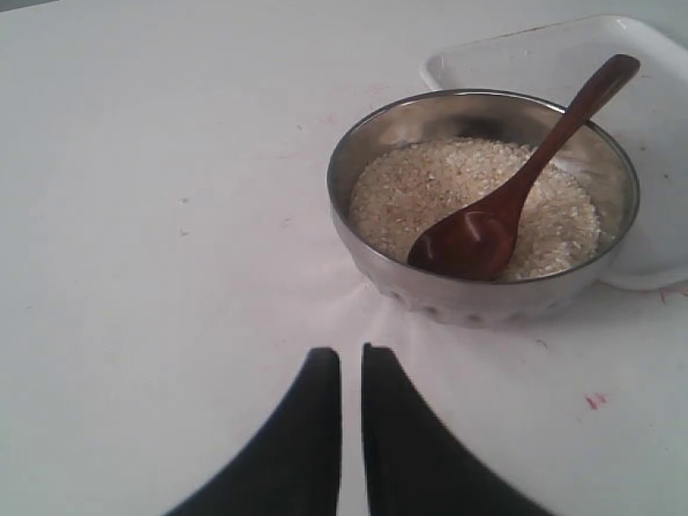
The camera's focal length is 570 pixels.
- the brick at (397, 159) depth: not in this picture
